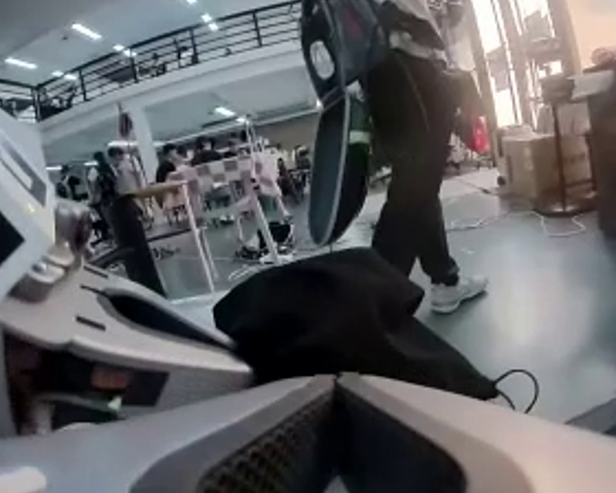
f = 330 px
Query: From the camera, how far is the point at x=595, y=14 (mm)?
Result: Around 1697 mm
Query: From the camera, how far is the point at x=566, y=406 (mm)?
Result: Around 630 mm
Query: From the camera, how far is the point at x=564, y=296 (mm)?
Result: Around 1035 mm
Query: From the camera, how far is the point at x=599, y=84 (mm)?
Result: Around 1065 mm
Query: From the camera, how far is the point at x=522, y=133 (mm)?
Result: Around 2344 mm
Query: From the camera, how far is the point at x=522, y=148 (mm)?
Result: Around 2112 mm
